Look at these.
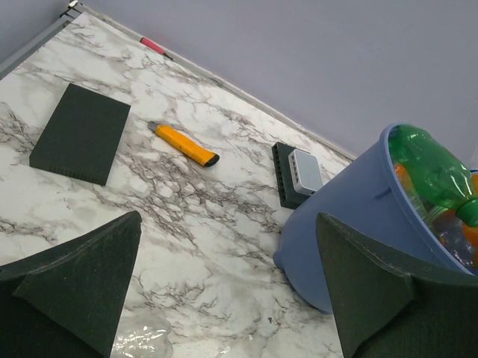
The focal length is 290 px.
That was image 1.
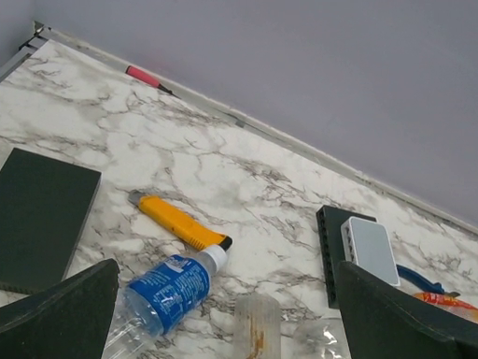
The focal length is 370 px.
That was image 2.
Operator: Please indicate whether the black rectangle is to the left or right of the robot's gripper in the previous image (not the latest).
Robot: Left
